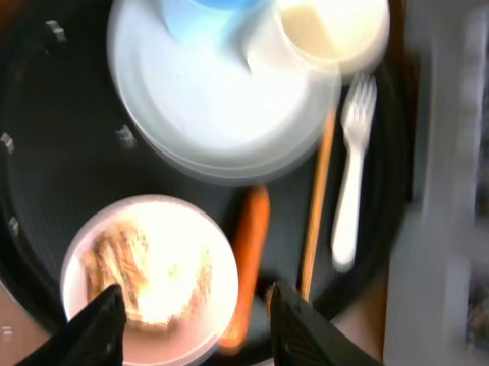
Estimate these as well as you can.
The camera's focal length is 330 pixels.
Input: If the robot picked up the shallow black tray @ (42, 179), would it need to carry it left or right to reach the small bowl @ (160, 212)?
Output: right
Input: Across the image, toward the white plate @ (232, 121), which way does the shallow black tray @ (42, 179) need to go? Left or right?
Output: right
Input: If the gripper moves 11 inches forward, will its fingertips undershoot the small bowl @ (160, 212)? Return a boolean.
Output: False
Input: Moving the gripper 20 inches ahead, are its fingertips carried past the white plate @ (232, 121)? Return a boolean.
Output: True
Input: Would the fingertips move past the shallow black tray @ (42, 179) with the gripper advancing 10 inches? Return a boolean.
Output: True
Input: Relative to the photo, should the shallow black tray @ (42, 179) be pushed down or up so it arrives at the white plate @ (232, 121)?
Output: up
